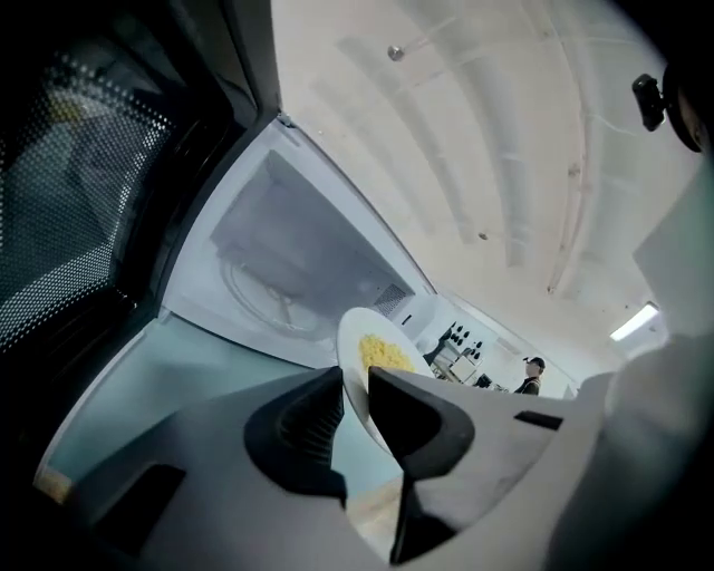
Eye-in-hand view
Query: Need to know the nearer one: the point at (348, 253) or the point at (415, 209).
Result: the point at (348, 253)
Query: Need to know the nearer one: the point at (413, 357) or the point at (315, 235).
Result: the point at (413, 357)
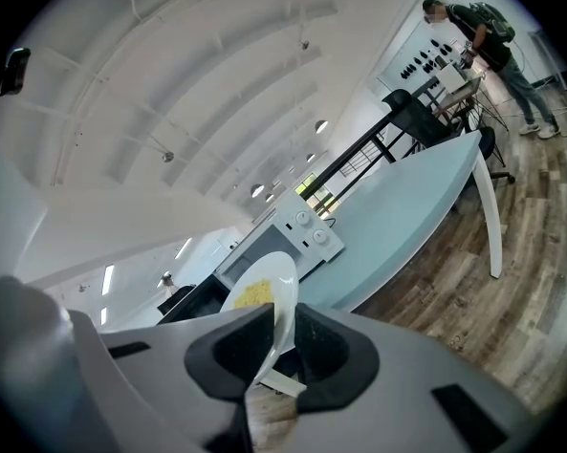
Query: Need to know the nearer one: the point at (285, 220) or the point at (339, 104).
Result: the point at (285, 220)
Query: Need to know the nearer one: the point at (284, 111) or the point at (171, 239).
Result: the point at (171, 239)
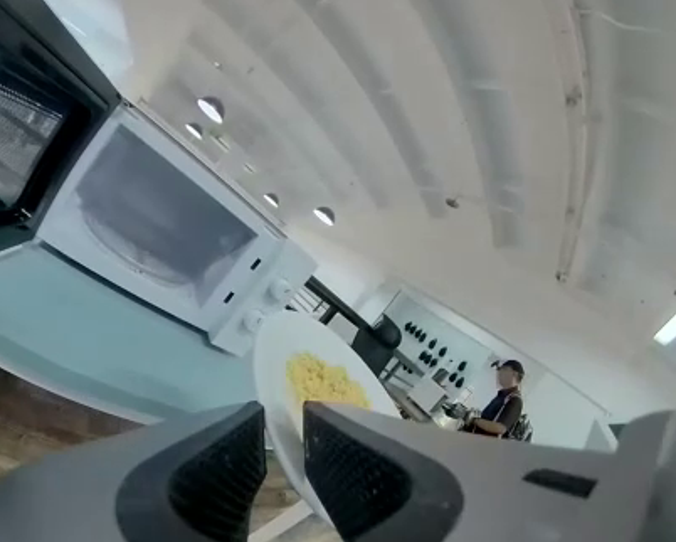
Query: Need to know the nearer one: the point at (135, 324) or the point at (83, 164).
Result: the point at (83, 164)
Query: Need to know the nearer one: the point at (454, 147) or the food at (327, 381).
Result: the food at (327, 381)
